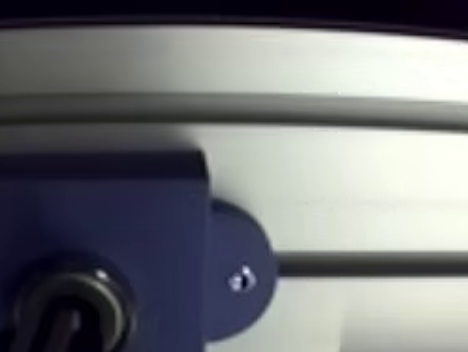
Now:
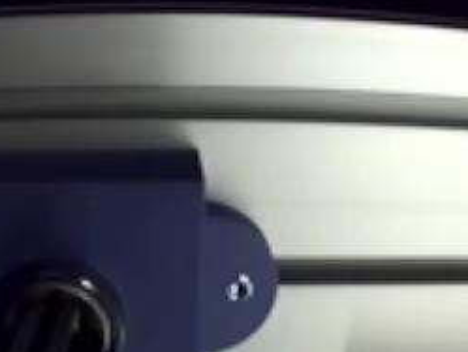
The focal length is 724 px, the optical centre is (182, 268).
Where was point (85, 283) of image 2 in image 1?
[101, 275]
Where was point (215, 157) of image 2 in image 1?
[219, 158]
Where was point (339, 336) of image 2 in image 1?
[335, 326]
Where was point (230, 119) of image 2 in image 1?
[233, 123]
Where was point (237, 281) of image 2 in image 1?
[240, 273]
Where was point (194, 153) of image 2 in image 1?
[200, 154]
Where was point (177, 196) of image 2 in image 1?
[184, 195]
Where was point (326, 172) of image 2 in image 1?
[321, 172]
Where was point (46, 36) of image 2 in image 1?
[63, 47]
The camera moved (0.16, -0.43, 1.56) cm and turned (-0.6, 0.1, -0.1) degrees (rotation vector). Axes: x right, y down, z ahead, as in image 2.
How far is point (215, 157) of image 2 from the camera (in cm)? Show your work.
Match in image 1: (219, 158)
Lens distortion: small
Corrected for the turn = (219, 158) rotated by (0.6, -0.1, 0.1) degrees = (218, 150)
Disparity in y = 150 - 157 = -7 px, too small to triangulate
Depth ≈ 19.4 cm
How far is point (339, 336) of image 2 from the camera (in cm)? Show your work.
Match in image 1: (335, 326)
Lens distortion: small
Corrected for the turn = (335, 326) rotated by (0.6, -0.1, 0.1) degrees = (333, 319)
Disparity in y = 319 - 336 = -17 px
Pixels from centre = 319 - 268 = 51 px
Depth = (focal length × move down - pixels from centre × move ahead) / disparity = (724 × (-0.43) - 51 × 1.56) / (-17) = (-311.32 - 79.56) / (-17) = -390.88 / (-17) = 23.0 cm
